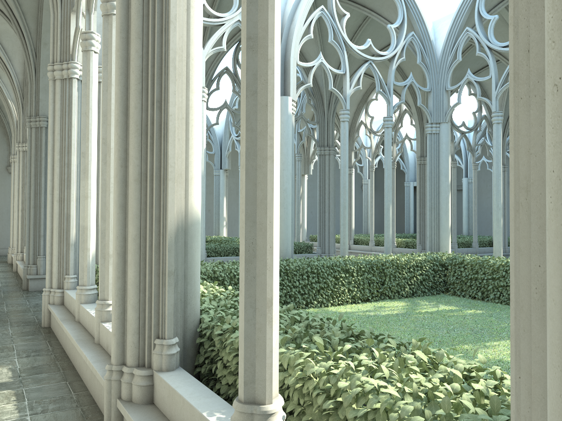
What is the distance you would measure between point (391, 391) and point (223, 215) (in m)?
21.1

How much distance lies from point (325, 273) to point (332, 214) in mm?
6928

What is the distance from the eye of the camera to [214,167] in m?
23.1

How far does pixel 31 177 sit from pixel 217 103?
574 inches

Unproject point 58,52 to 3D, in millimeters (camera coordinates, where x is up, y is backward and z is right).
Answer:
(2438, -7520, -3430)

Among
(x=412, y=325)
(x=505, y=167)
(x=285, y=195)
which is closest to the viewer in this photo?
(x=412, y=325)

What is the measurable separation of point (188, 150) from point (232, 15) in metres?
6.22

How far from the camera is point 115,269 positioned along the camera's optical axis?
356 centimetres

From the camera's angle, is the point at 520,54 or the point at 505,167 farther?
the point at 505,167

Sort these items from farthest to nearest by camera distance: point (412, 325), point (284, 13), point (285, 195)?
point (284, 13) → point (285, 195) → point (412, 325)

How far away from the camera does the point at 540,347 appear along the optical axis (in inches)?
40.2

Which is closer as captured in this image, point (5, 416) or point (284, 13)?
point (5, 416)

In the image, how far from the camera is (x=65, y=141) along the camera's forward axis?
24.5ft

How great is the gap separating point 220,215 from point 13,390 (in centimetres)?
1834

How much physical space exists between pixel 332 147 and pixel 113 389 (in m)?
13.0

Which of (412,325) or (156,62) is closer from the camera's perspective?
(156,62)

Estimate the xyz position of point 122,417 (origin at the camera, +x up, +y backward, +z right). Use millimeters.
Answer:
(-1502, -3519, -1145)

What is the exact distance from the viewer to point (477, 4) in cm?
1101

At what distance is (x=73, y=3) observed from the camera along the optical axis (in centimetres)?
744

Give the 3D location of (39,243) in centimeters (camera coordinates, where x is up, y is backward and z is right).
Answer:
(-77, -1134, -563)

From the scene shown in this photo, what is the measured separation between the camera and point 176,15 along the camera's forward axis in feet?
11.5

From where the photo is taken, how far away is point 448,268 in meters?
10.6

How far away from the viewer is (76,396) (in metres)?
4.52
